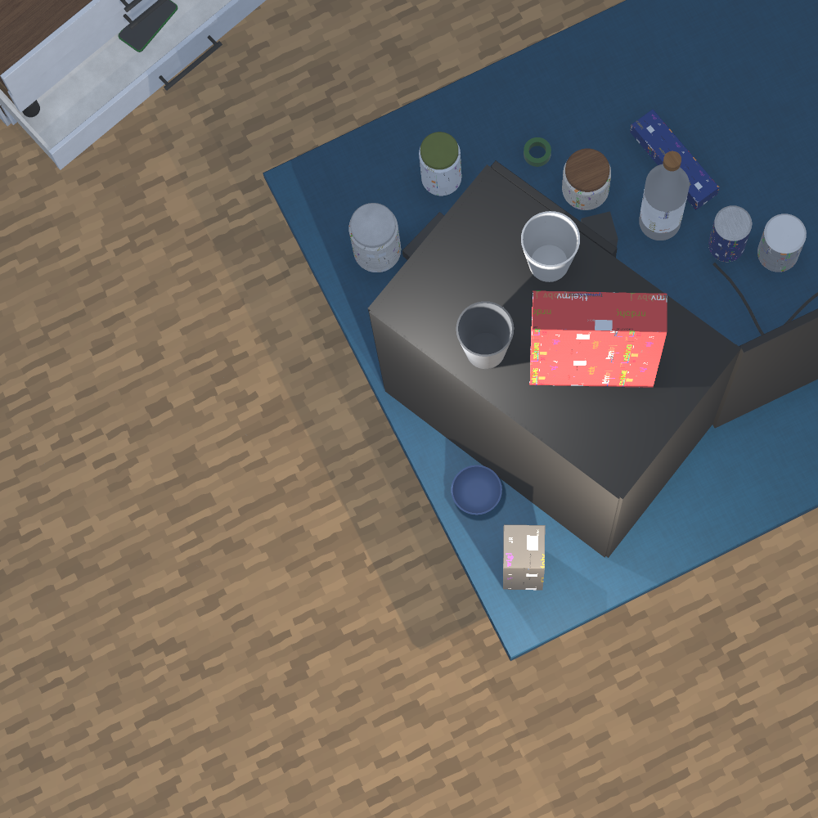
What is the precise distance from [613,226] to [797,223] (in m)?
0.327

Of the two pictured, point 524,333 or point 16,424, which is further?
point 16,424

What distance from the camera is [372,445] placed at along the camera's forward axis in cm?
459.5

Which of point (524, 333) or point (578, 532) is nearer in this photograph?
point (524, 333)

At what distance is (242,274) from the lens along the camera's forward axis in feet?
15.453

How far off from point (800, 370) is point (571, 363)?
2.035 ft

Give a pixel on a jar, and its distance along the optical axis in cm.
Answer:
(440, 164), 375.0 cm

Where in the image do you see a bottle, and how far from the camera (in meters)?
(664, 199), 3.655 meters

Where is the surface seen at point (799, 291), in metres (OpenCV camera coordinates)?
(0.704, -0.211, 3.807)

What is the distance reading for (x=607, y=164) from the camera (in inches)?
148.74

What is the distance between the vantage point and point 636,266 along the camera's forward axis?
3833 mm

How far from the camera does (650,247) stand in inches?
151.22

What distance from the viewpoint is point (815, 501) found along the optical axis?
12.159ft

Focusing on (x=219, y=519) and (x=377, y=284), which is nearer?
(x=377, y=284)

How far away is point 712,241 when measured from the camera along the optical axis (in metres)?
3.778

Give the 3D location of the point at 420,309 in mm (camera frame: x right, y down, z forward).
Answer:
(17, -157, 3335)

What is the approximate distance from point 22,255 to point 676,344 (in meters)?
1.947

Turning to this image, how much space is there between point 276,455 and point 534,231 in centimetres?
144.9

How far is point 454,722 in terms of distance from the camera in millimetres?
4432
